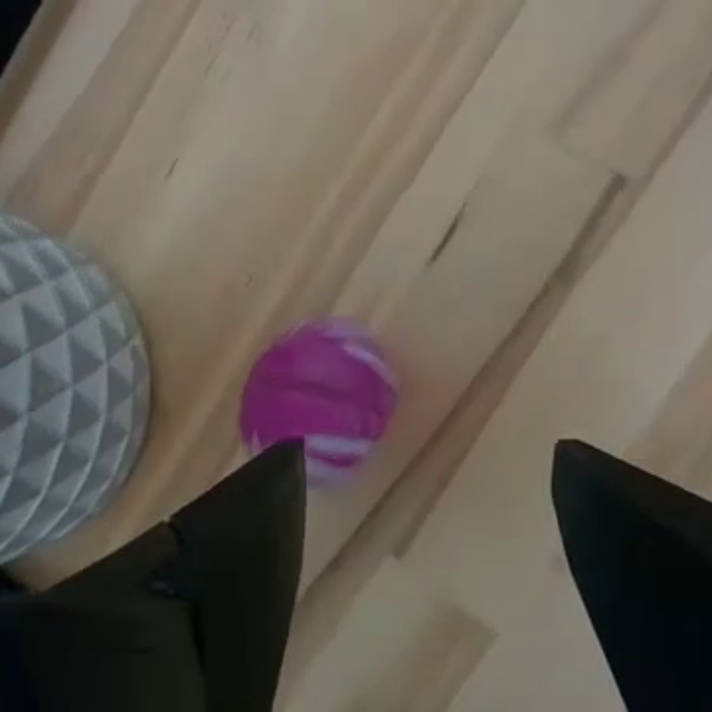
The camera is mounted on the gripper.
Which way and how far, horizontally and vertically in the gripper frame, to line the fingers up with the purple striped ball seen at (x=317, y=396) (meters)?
0.027 to the left; 0.021 down
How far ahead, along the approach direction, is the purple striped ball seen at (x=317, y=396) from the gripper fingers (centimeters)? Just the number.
8.2
